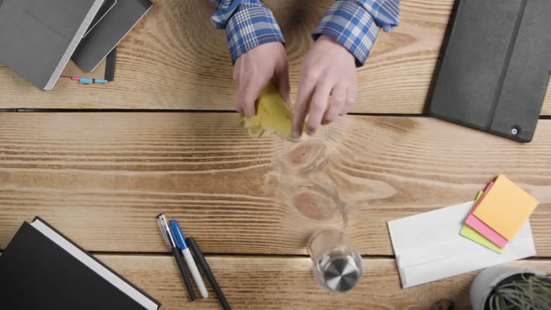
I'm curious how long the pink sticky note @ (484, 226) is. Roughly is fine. Estimated 8 cm.
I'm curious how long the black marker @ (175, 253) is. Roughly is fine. Estimated 14 cm.
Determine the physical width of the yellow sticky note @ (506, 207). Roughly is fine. About 8 cm.
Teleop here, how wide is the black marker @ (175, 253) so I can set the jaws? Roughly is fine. I'd put it at 1 cm.
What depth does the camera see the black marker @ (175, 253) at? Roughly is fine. The depth is 83 cm.
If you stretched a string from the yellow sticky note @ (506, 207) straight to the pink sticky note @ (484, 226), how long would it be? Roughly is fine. They're about 5 cm apart.
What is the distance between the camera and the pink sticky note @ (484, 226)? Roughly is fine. Maybe 84 cm.
